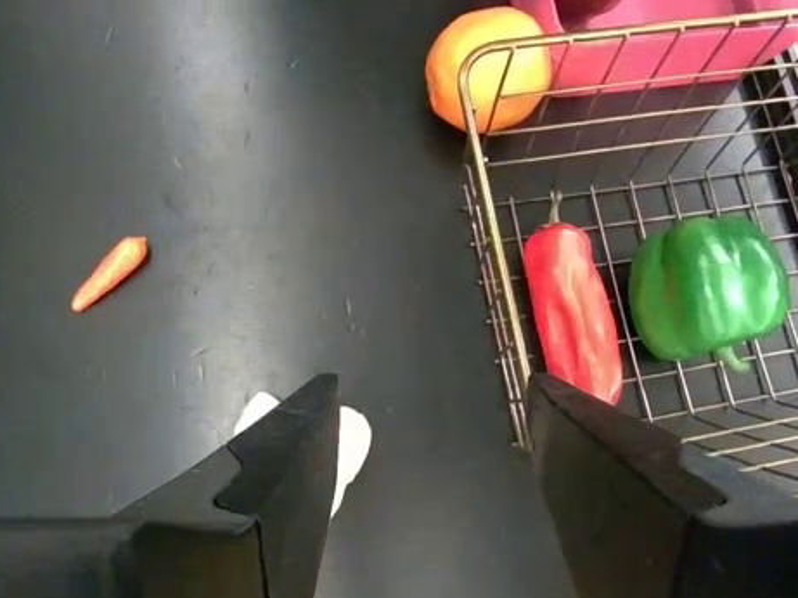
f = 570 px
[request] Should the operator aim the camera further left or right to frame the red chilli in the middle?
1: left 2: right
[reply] 2
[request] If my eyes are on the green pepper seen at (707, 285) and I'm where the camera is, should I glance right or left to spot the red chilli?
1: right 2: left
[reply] 2
